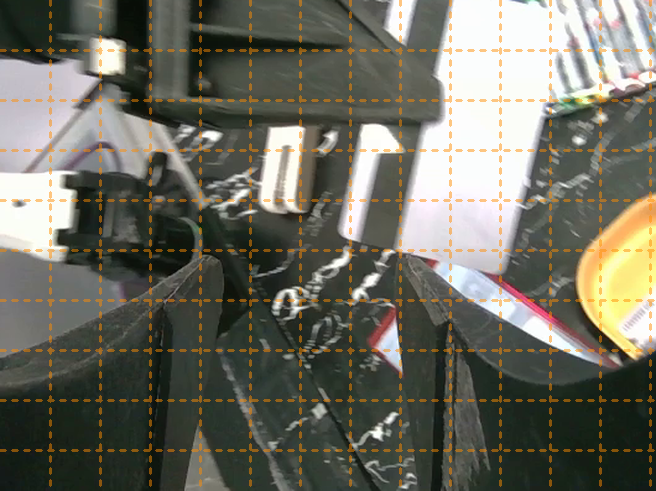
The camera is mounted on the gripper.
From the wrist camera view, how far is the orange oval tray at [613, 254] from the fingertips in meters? 0.278
